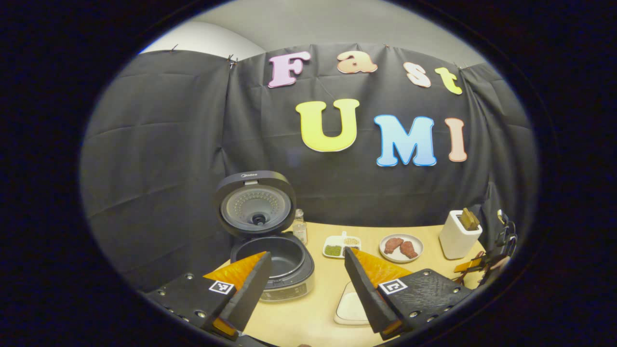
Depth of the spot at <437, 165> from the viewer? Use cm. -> About 66.1 centimeters
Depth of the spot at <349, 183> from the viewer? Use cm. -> About 82.3 centimeters
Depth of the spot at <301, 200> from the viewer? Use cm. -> About 90.8 centimeters
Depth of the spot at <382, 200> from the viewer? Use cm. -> About 79.2 centimeters
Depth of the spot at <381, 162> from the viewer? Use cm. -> About 75.9 centimeters
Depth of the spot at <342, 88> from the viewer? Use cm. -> About 72.5 centimeters
